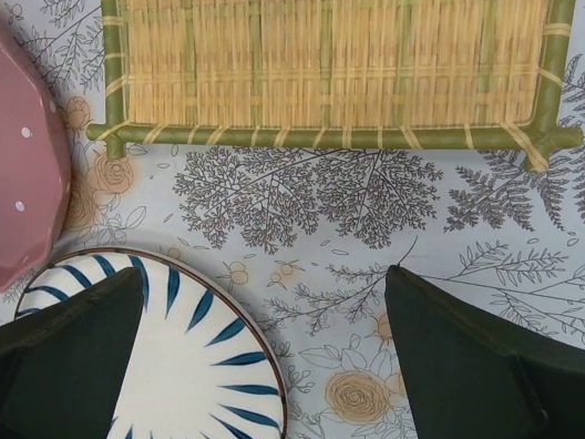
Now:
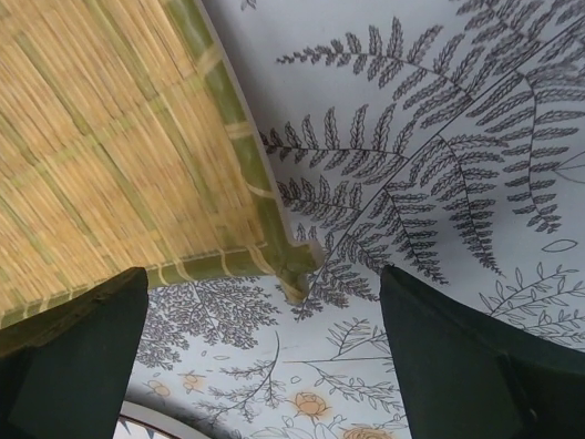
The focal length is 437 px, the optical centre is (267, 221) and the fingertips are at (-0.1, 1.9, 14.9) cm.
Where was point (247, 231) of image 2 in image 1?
[511, 111]
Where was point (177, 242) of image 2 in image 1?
[419, 111]
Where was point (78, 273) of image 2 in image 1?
[278, 113]
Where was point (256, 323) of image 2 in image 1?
[404, 222]
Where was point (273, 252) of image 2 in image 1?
[537, 128]
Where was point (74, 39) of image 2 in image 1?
out of view
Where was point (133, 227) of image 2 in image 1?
[380, 87]
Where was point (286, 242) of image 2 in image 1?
[555, 123]
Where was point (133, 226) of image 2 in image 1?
[381, 86]
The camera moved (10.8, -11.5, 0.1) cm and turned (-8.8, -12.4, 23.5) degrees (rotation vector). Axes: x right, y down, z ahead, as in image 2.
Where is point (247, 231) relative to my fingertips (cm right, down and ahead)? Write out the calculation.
Same point in image 1: (511, 111)
Lens distortion: small
Without the rotation = (511, 111) rotated by (8.8, 12.4, -23.5) degrees = (578, -121)
Disparity in y = -121 − 231 = -352 px
Pixels from centre = -121 − 221 = -342 px
Depth = (focal length × move down − pixels from centre × move ahead) ÷ disparity = (437 × (-11.5) − (-342) × 0.1) ÷ (-352) = (-5025.5 − (-34.2)) ÷ (-352) = -4991.3 ÷ (-352) = 14.2 cm
Right of the camera = (x − centre x) × depth ÷ focal length = (247 − 267) × 14.2 ÷ 437 = -0.6 cm
Down from the camera = (y − centre y) × depth ÷ focal length = (231 − 221) × 14.2 ÷ 437 = 0.3 cm
Offset = (right, down, depth) − fingertips = (-0.6, 0.3, 14.2) − (-0.1, 1.9, 14.9) = (-0.5, -1.6, -0.7) cm
If I closed now, would that point be between the fingertips? maybe
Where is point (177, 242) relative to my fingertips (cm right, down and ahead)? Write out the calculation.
Same point in image 1: (419, 111)
Lens distortion: small
Without the rotation = (419, 111) rotated by (8.8, 12.4, -23.5) degrees = (463, -60)
Disparity in y = -60 − 242 = -302 px
Pixels from centre = -60 − 221 = -281 px
Depth = (focal length × move down − pixels from centre × move ahead) ÷ disparity = (437 × (-11.5) − (-281) × 0.1) ÷ (-302) = (-5025.5 − (-28.1)) ÷ (-302) = -4997.4 ÷ (-302) = 16.5 cm
Right of the camera = (x − centre x) × depth ÷ focal length = (177 − 267) × 16.5 ÷ 437 = -3.4 cm
Down from the camera = (y − centre y) × depth ÷ focal length = (242 − 221) × 16.5 ÷ 437 = 0.8 cm
Offset = (right, down, depth) − fingertips = (-3.4, 0.8, 16.5) − (-0.1, 1.9, 14.9) = (-3.3, -1.1, 1.6) cm
If I closed now, would that point be between the fingertips? no
